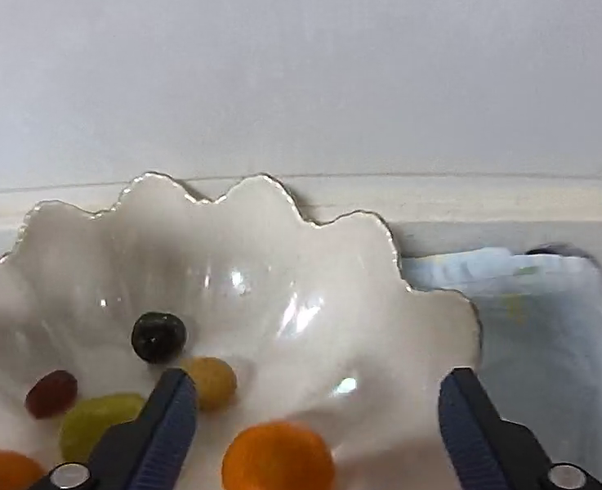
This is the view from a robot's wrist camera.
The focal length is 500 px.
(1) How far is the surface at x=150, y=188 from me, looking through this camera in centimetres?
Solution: 25.7 centimeters
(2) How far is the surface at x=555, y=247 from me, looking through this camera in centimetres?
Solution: 26.5 centimeters
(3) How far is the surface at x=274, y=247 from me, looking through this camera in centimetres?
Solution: 24.5 centimeters
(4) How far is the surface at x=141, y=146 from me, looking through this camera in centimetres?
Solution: 26.3 centimeters
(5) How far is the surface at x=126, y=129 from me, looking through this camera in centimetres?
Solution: 25.5 centimeters
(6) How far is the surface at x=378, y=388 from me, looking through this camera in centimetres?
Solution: 20.3 centimeters
